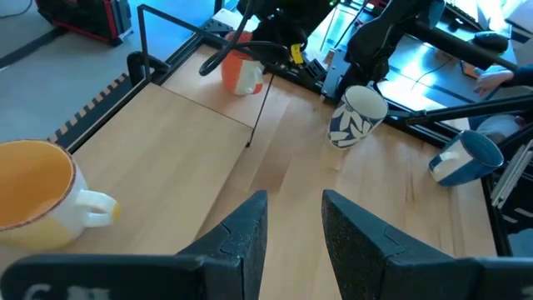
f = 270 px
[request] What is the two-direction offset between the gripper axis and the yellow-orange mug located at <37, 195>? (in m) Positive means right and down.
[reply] (-0.236, 0.072)
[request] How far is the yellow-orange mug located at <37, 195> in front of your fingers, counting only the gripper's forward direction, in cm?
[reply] 13.3
